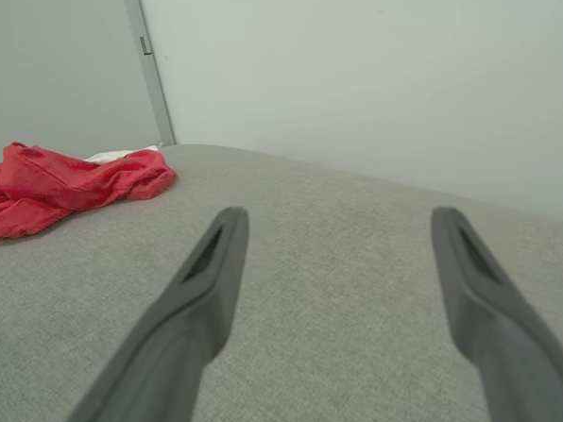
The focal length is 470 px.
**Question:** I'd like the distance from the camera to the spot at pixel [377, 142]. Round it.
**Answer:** The camera is 28 in from the spot at pixel [377, 142].

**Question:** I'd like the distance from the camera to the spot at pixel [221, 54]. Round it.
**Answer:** The camera is 34 in from the spot at pixel [221, 54].

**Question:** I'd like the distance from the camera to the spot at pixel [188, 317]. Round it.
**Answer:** The camera is 3 in from the spot at pixel [188, 317].

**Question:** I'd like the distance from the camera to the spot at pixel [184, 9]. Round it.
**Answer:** The camera is 35 in from the spot at pixel [184, 9].

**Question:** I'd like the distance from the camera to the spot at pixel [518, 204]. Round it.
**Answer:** The camera is 23 in from the spot at pixel [518, 204].

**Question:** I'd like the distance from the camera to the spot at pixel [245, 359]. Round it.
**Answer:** The camera is 11 in from the spot at pixel [245, 359].

